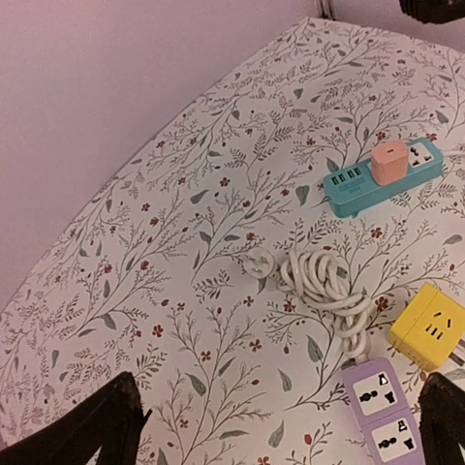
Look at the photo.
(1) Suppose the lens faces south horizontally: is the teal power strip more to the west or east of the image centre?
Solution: west
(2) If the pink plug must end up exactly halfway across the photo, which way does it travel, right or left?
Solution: left
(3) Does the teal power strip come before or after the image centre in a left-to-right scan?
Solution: after
